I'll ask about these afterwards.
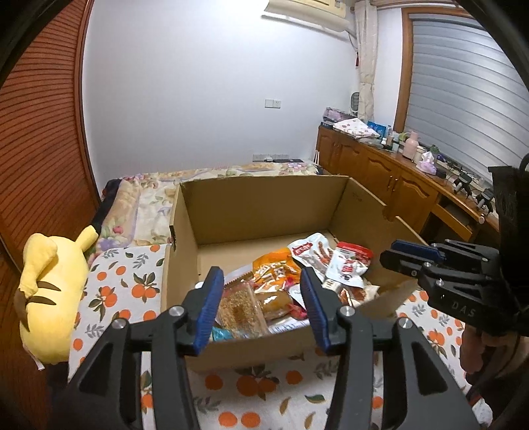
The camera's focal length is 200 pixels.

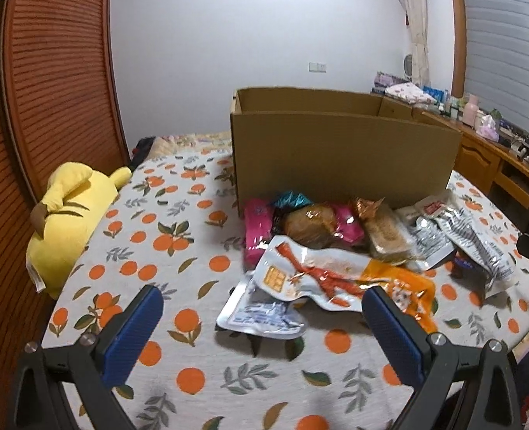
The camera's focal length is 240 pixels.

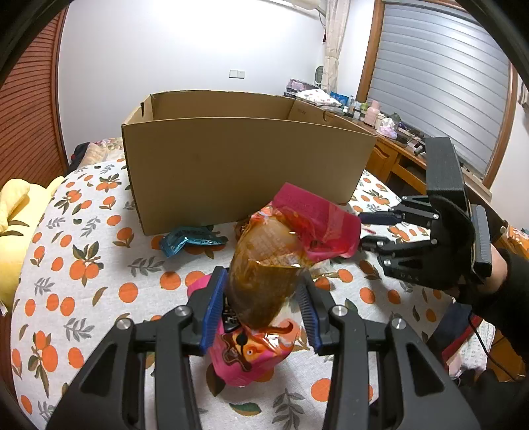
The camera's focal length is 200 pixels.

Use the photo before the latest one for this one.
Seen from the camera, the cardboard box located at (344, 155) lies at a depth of 23.9cm.
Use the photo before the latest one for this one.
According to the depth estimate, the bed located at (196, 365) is 14.2cm from the camera.
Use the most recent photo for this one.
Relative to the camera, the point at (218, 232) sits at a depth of 22.4cm.
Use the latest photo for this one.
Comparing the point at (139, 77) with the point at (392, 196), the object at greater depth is the point at (139, 77).
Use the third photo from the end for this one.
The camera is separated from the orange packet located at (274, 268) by 29.9cm.
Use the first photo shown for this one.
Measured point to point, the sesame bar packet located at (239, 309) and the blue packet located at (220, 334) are 4.1cm apart.
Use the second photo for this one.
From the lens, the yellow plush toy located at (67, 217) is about 37.2cm away.
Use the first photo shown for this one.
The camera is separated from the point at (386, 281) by 26.8cm.
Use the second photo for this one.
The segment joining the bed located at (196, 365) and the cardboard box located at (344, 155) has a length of 23.7cm.
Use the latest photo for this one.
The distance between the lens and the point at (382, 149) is 121.8cm.
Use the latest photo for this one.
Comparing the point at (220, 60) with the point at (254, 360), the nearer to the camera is the point at (254, 360).
